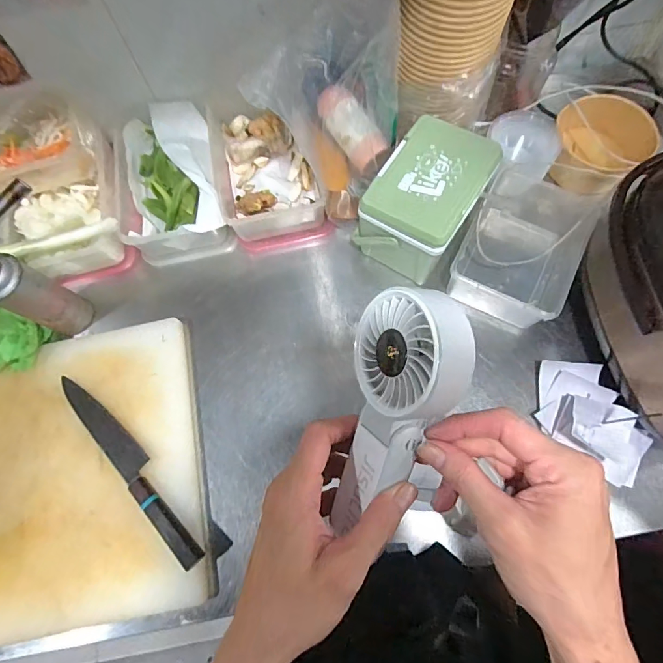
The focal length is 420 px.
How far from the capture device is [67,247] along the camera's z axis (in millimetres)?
632

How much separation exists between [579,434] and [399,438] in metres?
0.36

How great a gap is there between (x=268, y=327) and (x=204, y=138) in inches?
12.79

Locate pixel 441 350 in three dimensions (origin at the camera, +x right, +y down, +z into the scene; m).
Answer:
(0.060, 0.011, 0.234)

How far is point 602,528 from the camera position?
221mm

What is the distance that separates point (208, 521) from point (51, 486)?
22.6 centimetres

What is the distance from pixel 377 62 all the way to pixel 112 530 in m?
0.67

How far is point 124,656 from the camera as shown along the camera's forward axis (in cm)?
121.9

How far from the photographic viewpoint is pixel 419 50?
55.7 cm

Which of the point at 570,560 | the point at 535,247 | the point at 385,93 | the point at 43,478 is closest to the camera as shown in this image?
the point at 570,560

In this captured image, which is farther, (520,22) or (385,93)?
(520,22)

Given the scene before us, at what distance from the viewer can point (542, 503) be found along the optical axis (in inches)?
9.15

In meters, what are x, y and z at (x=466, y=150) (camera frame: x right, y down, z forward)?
(0.181, -0.242, 0.569)

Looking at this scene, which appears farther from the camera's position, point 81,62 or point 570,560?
point 81,62

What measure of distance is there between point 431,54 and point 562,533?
0.58 meters

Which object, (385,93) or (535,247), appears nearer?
(385,93)

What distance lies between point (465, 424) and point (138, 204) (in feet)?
2.19

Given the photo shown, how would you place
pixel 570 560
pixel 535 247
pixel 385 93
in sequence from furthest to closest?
pixel 535 247 → pixel 385 93 → pixel 570 560

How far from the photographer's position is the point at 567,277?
1.932ft

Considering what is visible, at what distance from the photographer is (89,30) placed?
584 mm

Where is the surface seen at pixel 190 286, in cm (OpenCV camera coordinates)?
(-23.1, -7.3, 69.4)

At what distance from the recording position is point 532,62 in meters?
0.67

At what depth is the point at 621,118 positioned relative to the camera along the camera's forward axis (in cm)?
67.4
